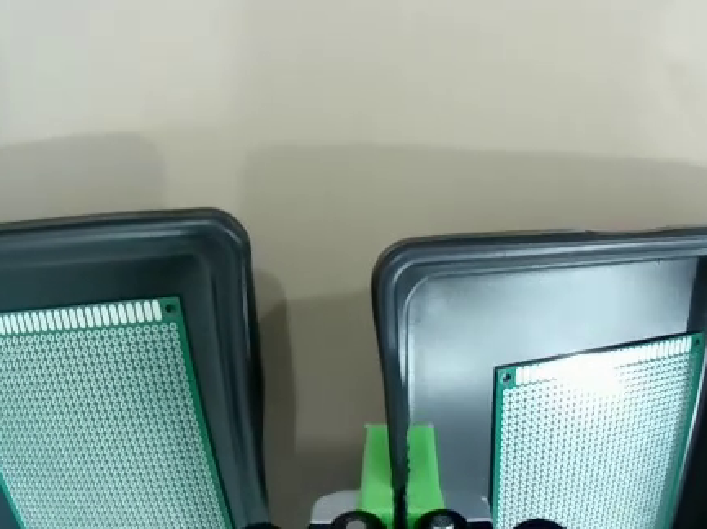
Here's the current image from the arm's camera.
the BCBs at [598, 443] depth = 16.4 cm
distance between the BCBs at [598, 443] and the spot at [317, 309] = 9.4 cm
viewer distance to the spot at [265, 111] = 14.8 cm
line length the spot at [683, 506] to the spot at [265, 111] = 18.7 cm
real distance the spot at [588, 418] to the spot at [7, 152] = 18.3 cm
straight-line distance the spot at [271, 217] to the spot at [190, 430] = 6.8 cm
